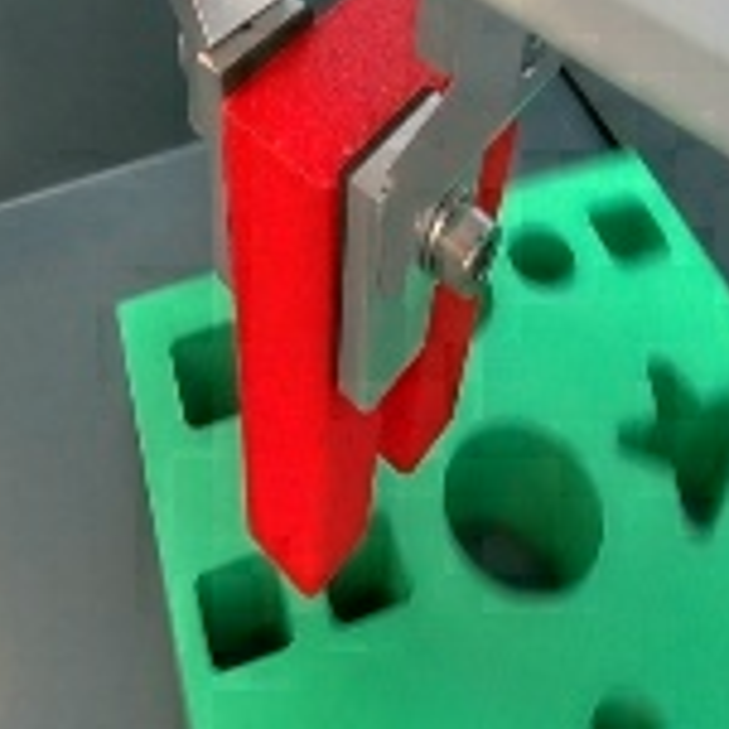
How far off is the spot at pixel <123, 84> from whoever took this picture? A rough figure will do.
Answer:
Approx. 15 inches.
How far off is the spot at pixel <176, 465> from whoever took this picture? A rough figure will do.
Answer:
Approx. 10 inches.
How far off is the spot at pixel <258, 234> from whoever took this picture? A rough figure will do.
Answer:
Approx. 5 inches.
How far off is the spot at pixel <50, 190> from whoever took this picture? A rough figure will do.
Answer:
Approx. 15 inches.
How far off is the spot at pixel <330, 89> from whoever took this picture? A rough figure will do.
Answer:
Approx. 5 inches.
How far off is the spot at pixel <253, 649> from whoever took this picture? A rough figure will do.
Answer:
Approx. 10 inches.
